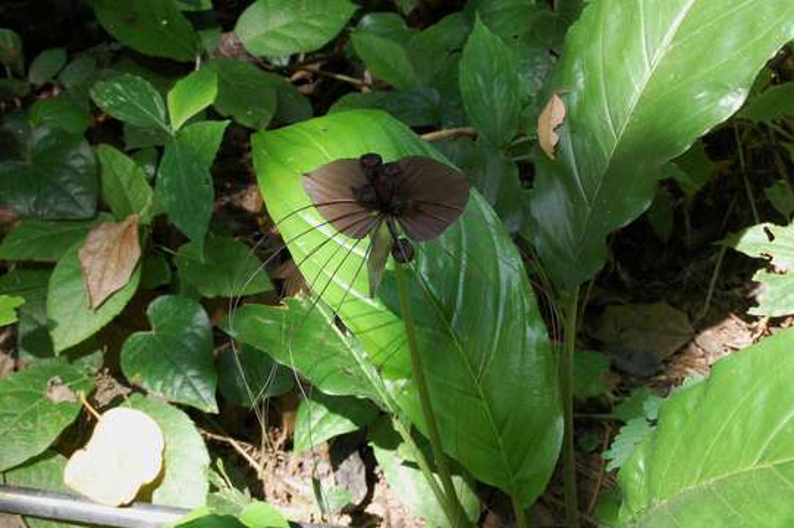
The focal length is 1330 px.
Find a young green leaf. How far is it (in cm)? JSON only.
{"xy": [490, 85], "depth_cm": 123.3}
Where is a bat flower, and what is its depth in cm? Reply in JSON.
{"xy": [388, 203], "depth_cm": 87.5}
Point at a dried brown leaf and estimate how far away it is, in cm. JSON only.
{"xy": [109, 258], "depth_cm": 127.9}
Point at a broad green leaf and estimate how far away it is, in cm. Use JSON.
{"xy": [449, 288], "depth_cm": 107.7}
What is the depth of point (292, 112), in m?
1.458
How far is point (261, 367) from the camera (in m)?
1.269
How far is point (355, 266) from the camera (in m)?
1.084
